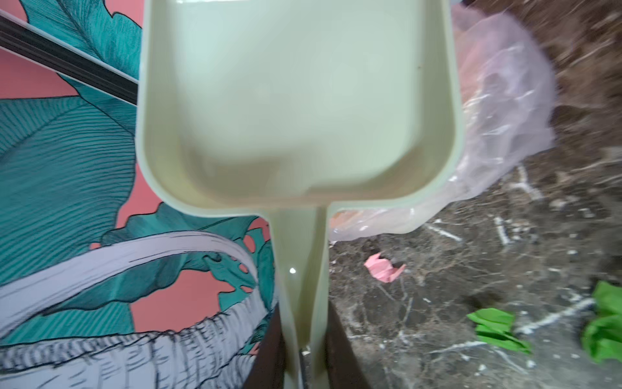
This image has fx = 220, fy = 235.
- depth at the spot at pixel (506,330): 0.279m
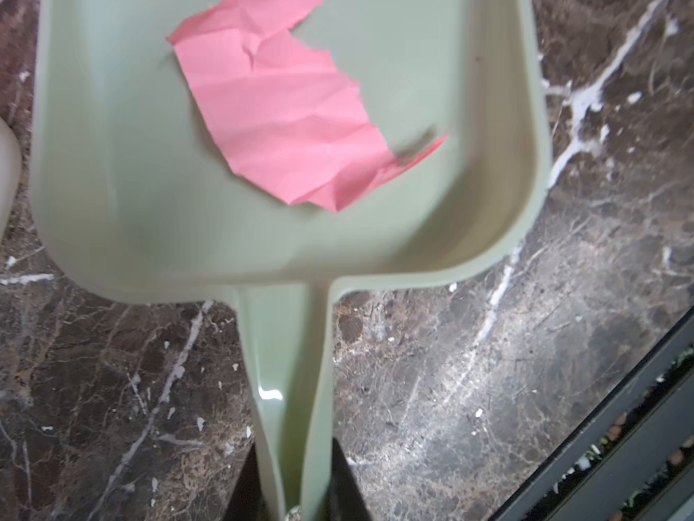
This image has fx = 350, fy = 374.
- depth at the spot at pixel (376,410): 0.229m
